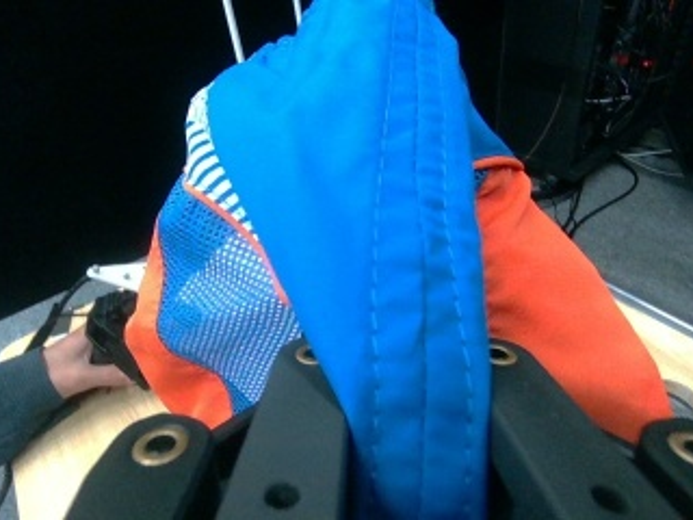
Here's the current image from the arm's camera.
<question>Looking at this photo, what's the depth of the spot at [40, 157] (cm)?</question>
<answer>113.8 cm.</answer>
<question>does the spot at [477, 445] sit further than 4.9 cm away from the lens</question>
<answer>Yes.</answer>
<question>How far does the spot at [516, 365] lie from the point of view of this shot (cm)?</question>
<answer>7.8 cm.</answer>
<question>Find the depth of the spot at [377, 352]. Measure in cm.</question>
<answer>6.9 cm.</answer>
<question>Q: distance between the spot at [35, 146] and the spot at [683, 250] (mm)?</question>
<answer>1860 mm.</answer>
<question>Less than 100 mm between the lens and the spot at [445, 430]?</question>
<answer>Yes.</answer>
